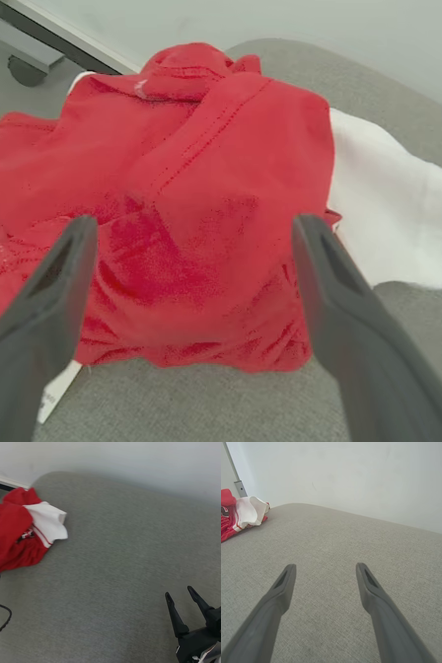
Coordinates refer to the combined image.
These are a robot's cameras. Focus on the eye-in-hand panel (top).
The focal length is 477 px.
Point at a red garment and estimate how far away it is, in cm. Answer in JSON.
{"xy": [168, 177], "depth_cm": 19.6}
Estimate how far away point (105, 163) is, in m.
0.22
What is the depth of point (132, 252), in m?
0.20
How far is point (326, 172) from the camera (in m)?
0.21
